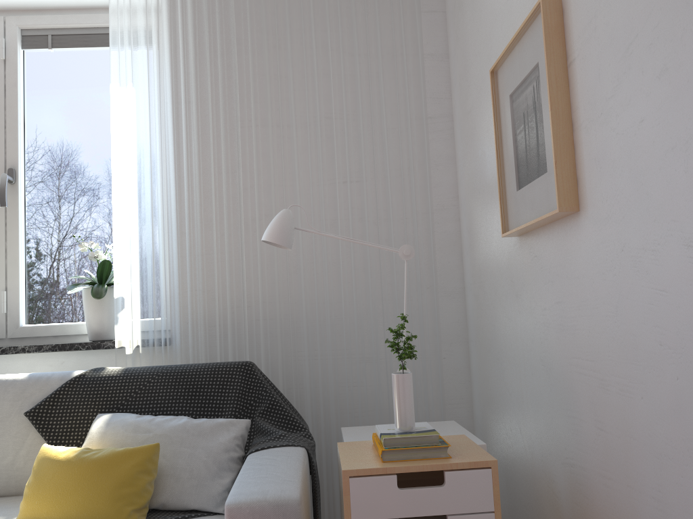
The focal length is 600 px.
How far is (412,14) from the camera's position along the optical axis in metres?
2.48

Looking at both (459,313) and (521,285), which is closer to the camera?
(521,285)

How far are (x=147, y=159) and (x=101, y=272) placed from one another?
19.9 inches

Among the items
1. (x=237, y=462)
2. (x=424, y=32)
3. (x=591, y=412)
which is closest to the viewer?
(x=591, y=412)

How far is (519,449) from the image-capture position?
1.90m

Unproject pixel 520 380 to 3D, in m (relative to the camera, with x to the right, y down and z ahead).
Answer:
(0.54, 0.34, 1.86)

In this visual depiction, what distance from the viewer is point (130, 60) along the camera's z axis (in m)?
2.44

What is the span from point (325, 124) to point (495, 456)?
1433 millimetres

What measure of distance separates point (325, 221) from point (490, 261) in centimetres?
69

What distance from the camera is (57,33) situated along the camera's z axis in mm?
2731

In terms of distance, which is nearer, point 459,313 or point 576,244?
point 576,244

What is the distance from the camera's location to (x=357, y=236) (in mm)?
2416

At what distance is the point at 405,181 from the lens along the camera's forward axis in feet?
8.01

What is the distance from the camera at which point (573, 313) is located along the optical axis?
4.77ft

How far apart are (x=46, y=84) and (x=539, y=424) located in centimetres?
252

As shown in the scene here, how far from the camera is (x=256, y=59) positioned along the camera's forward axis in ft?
7.99

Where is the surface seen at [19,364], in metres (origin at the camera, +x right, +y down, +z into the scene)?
(-1.29, 0.37, 2.37)

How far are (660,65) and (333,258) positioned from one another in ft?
4.91

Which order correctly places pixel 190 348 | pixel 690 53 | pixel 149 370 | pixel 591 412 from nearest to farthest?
pixel 690 53
pixel 591 412
pixel 149 370
pixel 190 348

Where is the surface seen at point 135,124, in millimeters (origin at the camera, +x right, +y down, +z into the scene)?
(-839, -579, 2388)

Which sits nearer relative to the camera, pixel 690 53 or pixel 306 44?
pixel 690 53

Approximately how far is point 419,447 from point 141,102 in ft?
5.86

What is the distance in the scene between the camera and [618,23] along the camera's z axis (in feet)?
3.88
